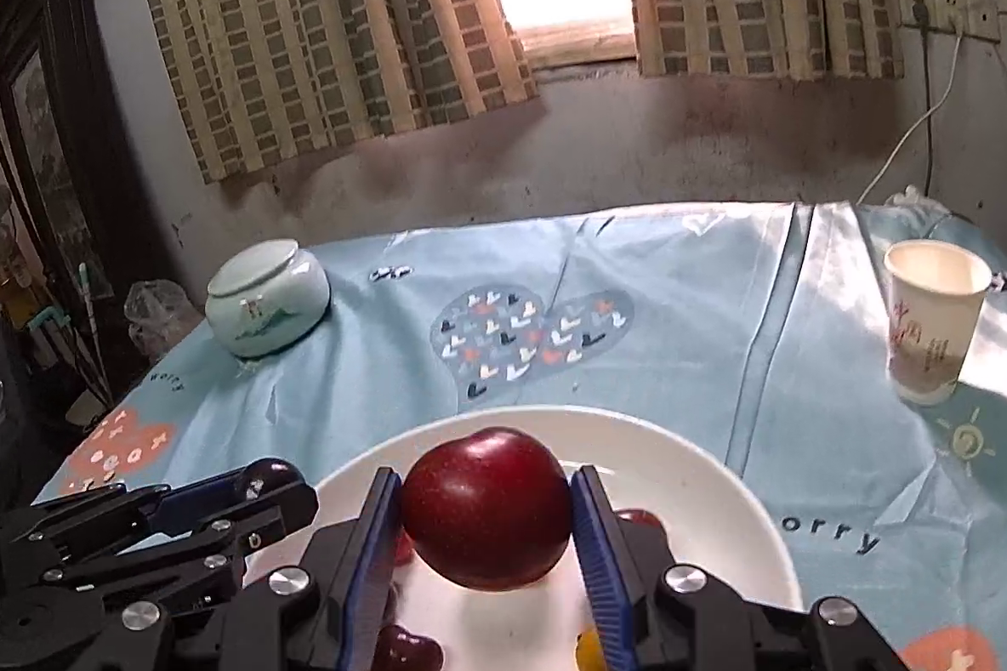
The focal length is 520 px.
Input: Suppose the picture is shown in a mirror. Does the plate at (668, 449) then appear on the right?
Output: no
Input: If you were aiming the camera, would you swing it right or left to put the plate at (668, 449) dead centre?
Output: right
